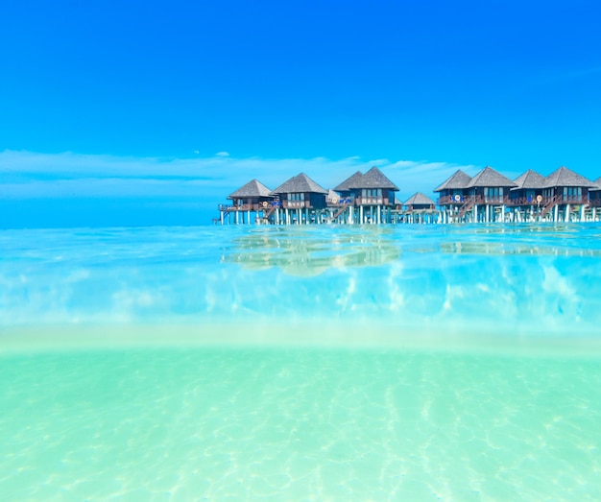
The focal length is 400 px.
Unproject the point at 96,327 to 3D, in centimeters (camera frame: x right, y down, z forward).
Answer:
(-429, 161, 850)

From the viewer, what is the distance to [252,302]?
1066 centimetres

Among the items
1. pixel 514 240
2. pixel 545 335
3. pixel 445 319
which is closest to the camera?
pixel 545 335

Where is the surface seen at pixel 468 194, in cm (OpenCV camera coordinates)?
(1747, -591, 4219)

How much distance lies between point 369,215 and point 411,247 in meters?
30.2

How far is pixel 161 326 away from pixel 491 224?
4243 centimetres

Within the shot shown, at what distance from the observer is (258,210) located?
1820 inches

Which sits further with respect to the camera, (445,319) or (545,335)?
(445,319)

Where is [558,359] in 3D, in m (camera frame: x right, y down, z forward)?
(3.99, 1.68, 6.25)

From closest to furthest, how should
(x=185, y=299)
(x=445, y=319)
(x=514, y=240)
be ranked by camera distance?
(x=445, y=319) → (x=185, y=299) → (x=514, y=240)

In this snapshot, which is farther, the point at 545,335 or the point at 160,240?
the point at 160,240

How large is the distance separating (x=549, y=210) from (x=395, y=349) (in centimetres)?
4453

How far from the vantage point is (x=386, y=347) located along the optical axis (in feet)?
22.9

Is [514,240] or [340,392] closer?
[340,392]

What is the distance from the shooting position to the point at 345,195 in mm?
41812

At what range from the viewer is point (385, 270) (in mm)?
14078

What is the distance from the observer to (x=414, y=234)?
29.6 metres

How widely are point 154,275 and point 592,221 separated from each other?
53.2 metres

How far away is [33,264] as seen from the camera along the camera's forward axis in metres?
16.9

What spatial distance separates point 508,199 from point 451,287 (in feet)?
109

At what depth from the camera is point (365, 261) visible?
15.6m

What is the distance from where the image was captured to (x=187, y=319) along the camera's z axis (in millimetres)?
9117

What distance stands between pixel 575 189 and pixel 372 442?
4621cm
